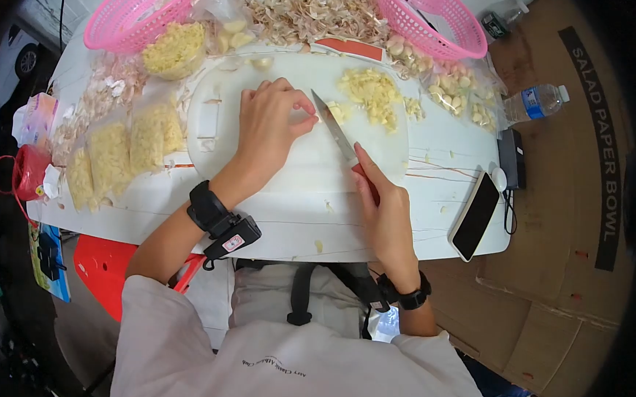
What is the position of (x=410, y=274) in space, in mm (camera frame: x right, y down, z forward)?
(113, 89, 243)

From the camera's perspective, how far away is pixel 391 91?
0.31 metres

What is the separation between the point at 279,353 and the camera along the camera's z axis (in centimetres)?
21.4

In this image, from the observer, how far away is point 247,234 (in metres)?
0.24

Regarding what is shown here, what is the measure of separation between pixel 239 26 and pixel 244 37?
0.02 m

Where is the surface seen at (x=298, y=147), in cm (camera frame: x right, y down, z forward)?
(-2.4, -6.7, 28.8)

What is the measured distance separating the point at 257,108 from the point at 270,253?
18.3 cm

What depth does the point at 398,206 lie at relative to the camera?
0.23m

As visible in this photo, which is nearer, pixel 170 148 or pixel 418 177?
pixel 170 148

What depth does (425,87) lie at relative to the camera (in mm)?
326

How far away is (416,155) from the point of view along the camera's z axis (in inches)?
12.78

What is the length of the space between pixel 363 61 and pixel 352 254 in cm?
30.0

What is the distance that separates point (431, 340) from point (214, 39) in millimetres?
562

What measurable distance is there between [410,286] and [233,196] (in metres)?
0.23

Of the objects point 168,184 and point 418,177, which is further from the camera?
point 418,177

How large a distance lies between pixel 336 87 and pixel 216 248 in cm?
26.8

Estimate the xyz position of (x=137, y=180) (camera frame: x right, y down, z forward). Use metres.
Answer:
(-0.258, -0.029, 0.245)

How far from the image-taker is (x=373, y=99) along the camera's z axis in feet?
0.98

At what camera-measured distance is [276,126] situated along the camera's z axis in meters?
0.22

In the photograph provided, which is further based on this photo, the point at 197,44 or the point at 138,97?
the point at 138,97

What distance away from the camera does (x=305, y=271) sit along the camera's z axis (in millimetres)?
365
